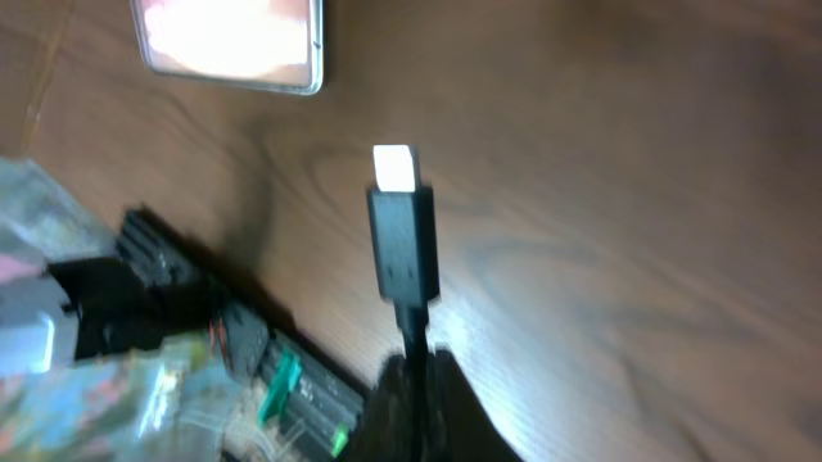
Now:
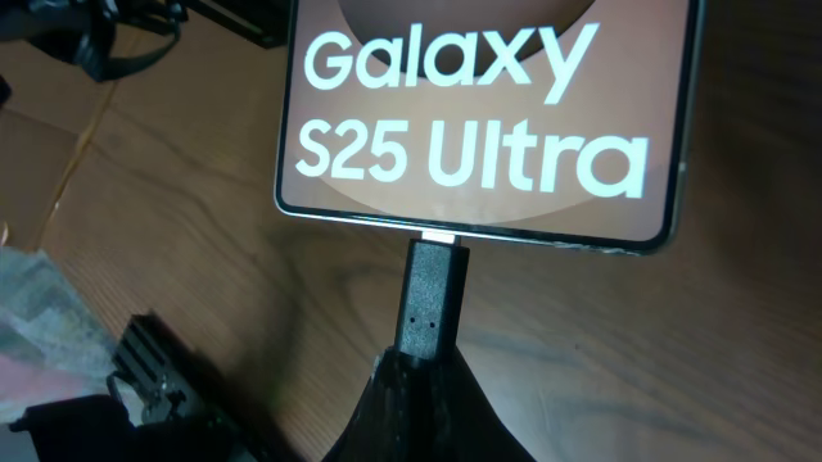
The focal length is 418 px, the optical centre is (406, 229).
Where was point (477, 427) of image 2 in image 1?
on the gripper
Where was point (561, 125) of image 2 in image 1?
out of view
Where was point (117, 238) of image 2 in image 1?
[101, 141]
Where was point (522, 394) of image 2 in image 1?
[454, 240]
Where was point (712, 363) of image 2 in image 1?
[598, 202]
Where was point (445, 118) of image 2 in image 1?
out of view
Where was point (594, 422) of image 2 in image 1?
[508, 256]
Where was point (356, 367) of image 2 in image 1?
[323, 233]
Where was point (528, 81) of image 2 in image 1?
out of view
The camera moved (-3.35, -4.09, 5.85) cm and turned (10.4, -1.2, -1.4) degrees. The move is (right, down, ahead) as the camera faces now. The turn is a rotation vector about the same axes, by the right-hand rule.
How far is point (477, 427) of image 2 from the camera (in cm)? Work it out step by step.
In image 1: it moves with the camera, so can't triangulate
Estimated depth ~ 6.2 cm
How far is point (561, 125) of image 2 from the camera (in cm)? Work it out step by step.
In image 1: out of view, so can't triangulate
Estimated depth ~ 7.4 cm
